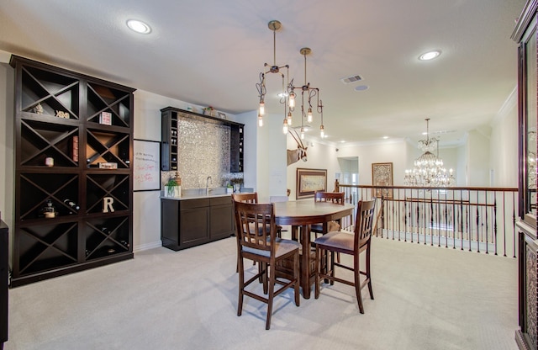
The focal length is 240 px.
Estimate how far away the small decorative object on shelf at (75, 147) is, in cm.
311.5
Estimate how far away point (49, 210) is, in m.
2.922
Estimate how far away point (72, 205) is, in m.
3.096
